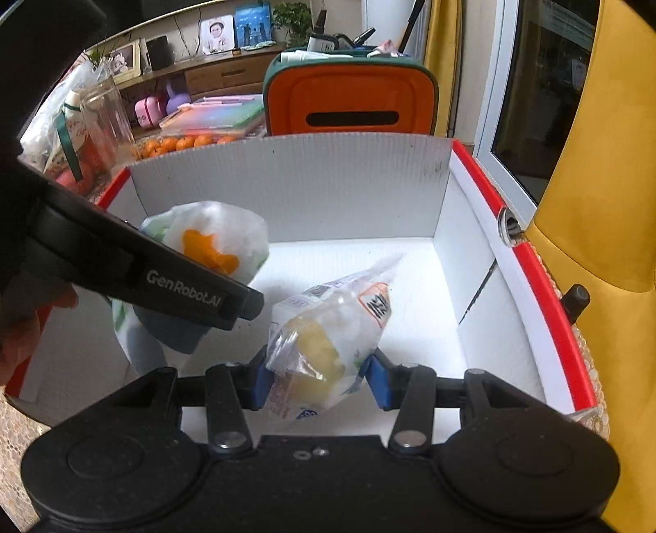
The z-distance from the camera to the point at (475, 247) is 18.6 centimeters.
The distance between the lens and the point at (207, 147) is 20.8 centimeters.
Between the point at (573, 349) and the point at (461, 240), the one that comes first in depth is the point at (573, 349).
Straight-line distance, the point at (573, 349) to the point at (461, 240): 13.1 centimeters.
The range from the camera to the point at (551, 101) is 103.8 centimeters.
From the viewpoint of this photo, the point at (399, 348) is 21.5 centimeters away.
